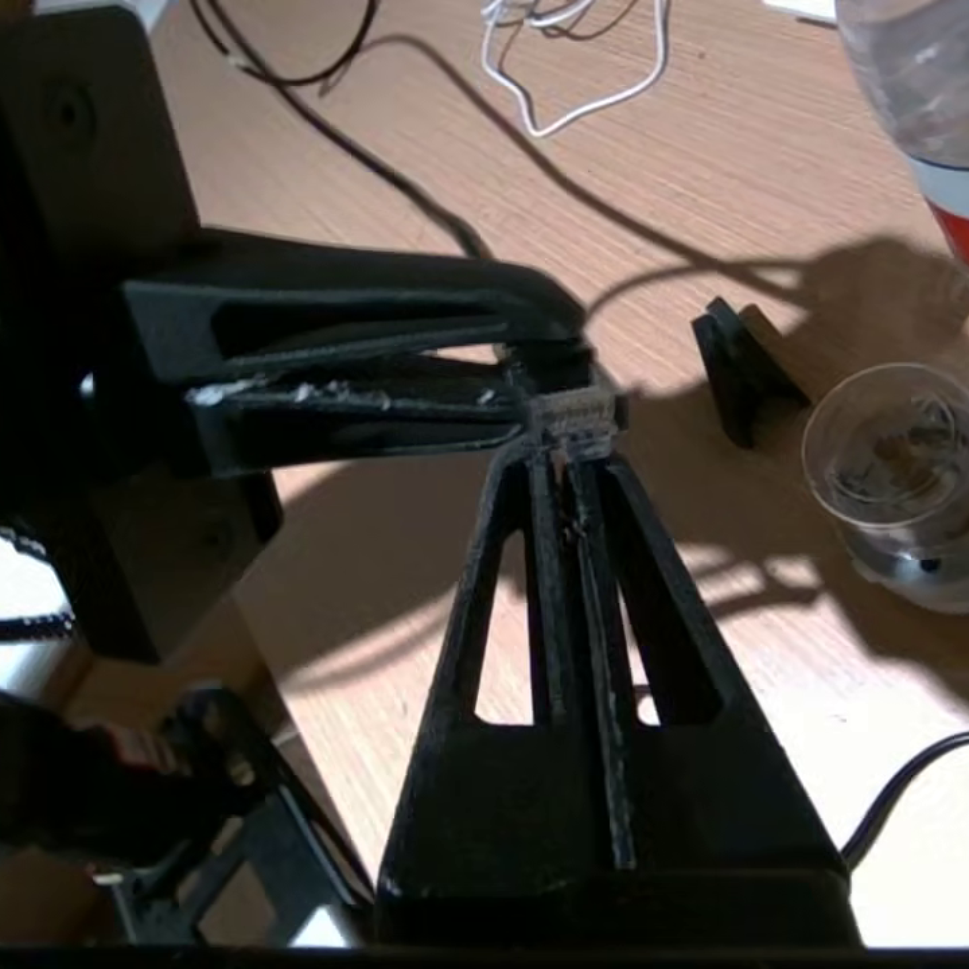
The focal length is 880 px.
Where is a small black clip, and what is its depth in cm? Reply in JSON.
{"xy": [746, 378], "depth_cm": 33.7}
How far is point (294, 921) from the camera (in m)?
0.511
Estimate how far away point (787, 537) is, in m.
0.325
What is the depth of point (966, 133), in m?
0.191
